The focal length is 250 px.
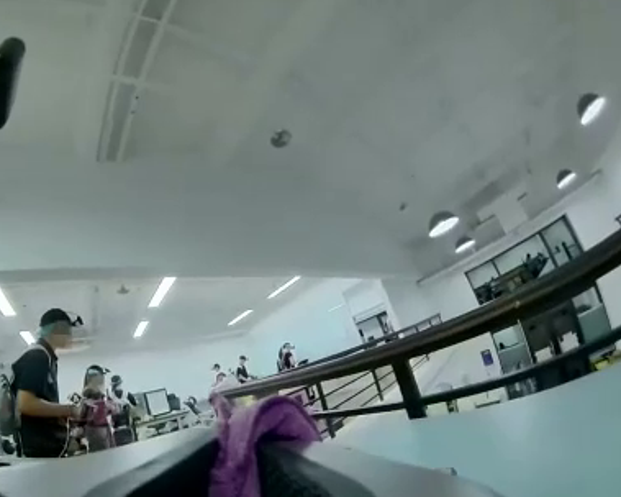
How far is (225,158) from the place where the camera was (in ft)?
9.038

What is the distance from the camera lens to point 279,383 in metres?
1.206

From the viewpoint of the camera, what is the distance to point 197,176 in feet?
8.589

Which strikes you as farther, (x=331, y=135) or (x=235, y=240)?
(x=331, y=135)

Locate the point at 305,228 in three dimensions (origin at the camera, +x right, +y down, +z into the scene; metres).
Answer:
(-0.063, -0.269, 3.497)

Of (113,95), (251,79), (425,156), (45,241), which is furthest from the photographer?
(425,156)

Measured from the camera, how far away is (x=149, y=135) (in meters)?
2.088

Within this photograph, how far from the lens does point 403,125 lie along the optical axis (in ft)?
10.945

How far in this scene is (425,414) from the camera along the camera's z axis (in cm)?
79.2

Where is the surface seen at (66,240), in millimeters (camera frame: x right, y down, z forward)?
(-1834, -172, 1344)

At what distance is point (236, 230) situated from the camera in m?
2.639

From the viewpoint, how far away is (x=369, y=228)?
4.857m

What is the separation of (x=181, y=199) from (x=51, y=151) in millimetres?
1381

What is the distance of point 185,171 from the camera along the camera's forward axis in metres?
2.534

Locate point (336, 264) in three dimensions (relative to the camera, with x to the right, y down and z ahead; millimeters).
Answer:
(382, 231, 3711)

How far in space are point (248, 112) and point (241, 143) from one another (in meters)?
0.381

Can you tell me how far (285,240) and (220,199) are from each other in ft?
3.069

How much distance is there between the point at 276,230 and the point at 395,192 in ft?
7.744

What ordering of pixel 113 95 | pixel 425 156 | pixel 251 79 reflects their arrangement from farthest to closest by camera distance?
pixel 425 156 > pixel 251 79 > pixel 113 95

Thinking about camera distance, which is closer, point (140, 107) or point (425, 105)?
point (140, 107)

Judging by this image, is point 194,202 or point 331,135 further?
point 331,135

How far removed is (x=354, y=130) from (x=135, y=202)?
2.654 m

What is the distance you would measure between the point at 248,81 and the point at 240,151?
0.813m
